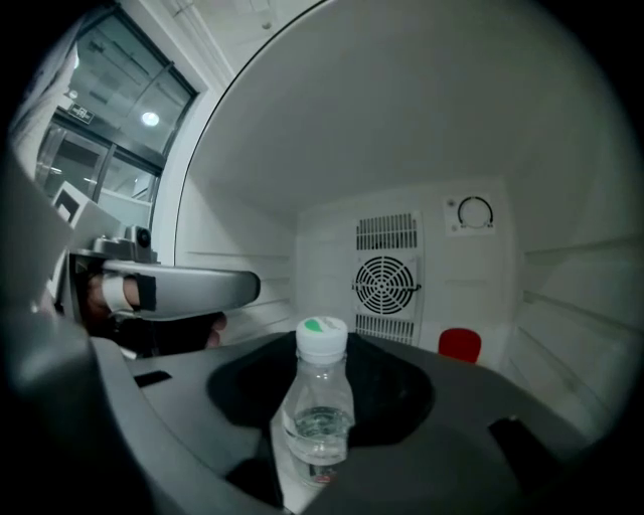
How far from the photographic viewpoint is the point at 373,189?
20.2cm

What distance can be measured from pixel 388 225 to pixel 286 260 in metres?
0.191

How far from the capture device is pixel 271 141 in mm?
119

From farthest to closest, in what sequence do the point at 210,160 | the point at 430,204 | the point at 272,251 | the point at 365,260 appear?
the point at 272,251, the point at 365,260, the point at 430,204, the point at 210,160

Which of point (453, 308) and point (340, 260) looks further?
point (340, 260)

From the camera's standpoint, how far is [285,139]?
0.118 metres

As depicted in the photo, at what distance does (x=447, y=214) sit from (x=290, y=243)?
0.858 ft

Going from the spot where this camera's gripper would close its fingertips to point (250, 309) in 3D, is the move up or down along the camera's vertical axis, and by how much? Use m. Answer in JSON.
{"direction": "down", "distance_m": 0.029}

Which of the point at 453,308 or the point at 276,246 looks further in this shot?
the point at 276,246

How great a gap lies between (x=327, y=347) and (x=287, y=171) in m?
0.186

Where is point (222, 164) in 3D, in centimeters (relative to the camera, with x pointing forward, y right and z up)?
(13.9, -11.8, 11.0)

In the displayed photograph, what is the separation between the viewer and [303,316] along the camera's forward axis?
11.50 inches

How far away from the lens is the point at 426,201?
0.169 meters

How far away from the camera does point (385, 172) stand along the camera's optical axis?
6.39 inches

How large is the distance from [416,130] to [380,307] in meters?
0.209

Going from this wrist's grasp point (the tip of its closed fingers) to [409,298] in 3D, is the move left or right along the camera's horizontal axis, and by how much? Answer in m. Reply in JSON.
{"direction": "right", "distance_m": 0.116}

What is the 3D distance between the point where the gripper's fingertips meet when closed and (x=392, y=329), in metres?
0.140

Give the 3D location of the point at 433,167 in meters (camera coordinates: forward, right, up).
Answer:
(0.138, 0.126, 0.106)

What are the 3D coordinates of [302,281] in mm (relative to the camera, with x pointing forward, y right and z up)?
(294, -44, -44)

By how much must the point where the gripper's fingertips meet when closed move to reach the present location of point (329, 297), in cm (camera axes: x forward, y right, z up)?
(15.0, 1.5, -1.3)

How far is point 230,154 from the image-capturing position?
127 mm

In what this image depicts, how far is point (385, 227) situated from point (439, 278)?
0.097 meters

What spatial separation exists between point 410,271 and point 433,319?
0.227 feet

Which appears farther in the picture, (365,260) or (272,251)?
(272,251)

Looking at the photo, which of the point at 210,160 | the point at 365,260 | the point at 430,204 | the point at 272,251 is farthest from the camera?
the point at 272,251

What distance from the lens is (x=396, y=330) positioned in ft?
0.611

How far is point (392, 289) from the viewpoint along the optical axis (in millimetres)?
190
